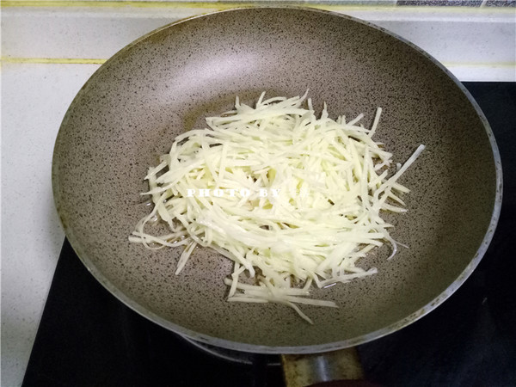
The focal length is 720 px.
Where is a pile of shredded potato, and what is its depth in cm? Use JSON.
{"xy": [276, 199], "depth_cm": 51.2}
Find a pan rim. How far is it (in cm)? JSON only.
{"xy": [316, 346], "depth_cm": 42.6}
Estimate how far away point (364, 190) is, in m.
0.528
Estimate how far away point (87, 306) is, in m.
0.523
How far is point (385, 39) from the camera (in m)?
0.560
